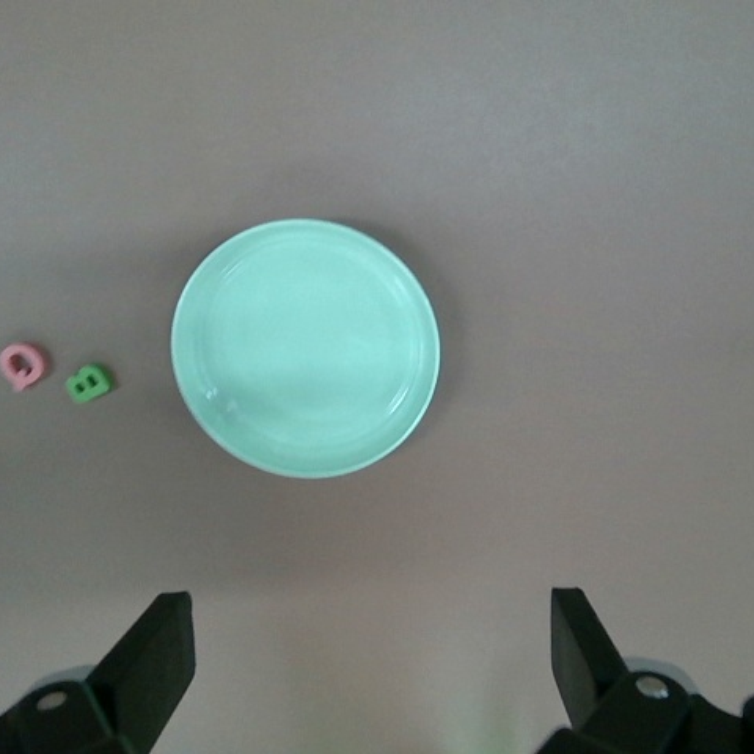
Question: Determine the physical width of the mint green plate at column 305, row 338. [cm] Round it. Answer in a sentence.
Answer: It measures about 20 cm.

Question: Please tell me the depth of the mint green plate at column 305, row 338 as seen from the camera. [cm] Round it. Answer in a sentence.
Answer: The mint green plate at column 305, row 338 sits about 47 cm away.

